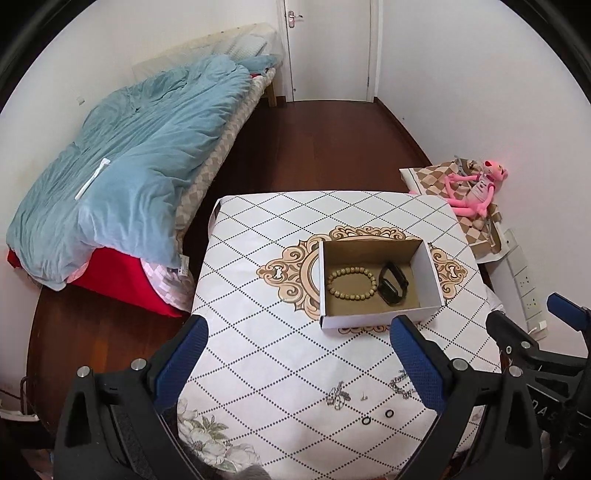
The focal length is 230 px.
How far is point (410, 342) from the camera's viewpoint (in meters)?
0.087

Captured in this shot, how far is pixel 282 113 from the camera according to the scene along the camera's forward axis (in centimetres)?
184.4

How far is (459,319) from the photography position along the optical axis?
320mm

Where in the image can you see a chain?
[338, 395]

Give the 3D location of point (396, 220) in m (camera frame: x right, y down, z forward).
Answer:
(0.213, -0.065, 0.453)

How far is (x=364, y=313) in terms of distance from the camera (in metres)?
0.347

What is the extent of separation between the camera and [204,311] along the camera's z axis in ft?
1.192

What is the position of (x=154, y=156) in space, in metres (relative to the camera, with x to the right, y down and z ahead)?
(-0.341, -0.226, 0.427)

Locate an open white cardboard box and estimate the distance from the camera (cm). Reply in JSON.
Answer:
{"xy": [432, 284], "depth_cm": 30.4}

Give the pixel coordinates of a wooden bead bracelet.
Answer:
[352, 283]

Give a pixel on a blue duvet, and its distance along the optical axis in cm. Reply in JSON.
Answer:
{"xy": [129, 159], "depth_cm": 39.4}

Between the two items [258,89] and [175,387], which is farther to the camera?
[258,89]

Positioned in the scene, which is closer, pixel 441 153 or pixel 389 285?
pixel 389 285

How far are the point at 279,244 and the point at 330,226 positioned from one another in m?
0.109

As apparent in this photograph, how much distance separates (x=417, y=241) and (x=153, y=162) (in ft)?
1.861

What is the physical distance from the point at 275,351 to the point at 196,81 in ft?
5.327

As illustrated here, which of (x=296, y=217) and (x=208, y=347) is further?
(x=296, y=217)

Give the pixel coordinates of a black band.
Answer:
(392, 288)

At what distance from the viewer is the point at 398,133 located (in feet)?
5.140

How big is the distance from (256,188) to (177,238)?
77.2 cm

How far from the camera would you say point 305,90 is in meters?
1.931

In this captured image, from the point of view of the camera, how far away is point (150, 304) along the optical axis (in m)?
0.569

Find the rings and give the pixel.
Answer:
(390, 414)
